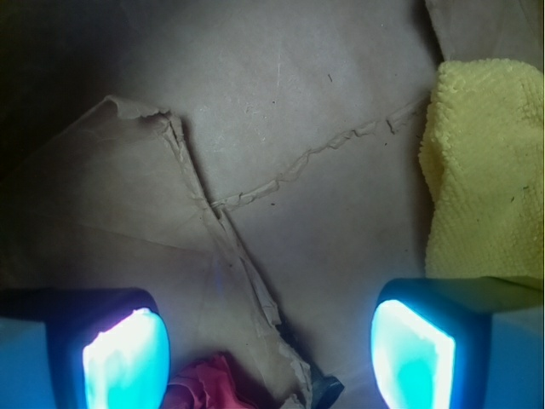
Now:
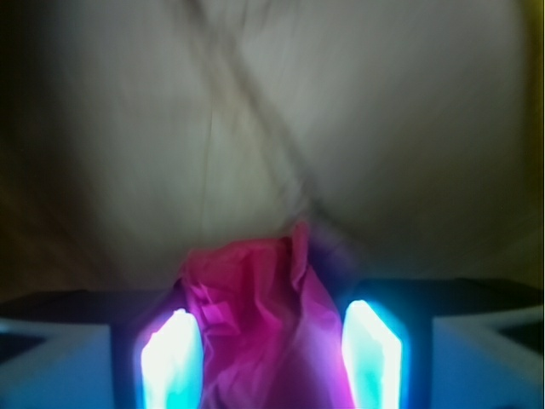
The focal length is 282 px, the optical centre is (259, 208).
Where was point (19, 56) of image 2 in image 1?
[45, 165]
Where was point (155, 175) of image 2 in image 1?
[164, 274]
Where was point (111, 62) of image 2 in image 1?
[138, 187]
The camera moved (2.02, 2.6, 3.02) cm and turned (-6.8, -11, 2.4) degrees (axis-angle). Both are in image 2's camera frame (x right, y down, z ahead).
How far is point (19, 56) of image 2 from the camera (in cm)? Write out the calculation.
Match in image 1: (45, 165)
Lens distortion: too large to triangulate
Estimated depth: about 8.8 cm
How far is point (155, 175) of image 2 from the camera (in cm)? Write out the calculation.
Match in image 1: (164, 274)
Lens distortion: small
Corrected for the turn = (164, 274) rotated by (6.8, 11, -2.4) degrees = (225, 240)
Parallax in x = 225 - 155 = 70 px
Pixels from centre = 225 - 259 = -34 px
Depth = (focal length * move right - pixels from centre * move ahead) / parallax = (282 * 2.02 - (-34) * 3.02) / 70 = (569.64 - (-102.68)) / 70 = 672.32 / 70 = 9.6 cm
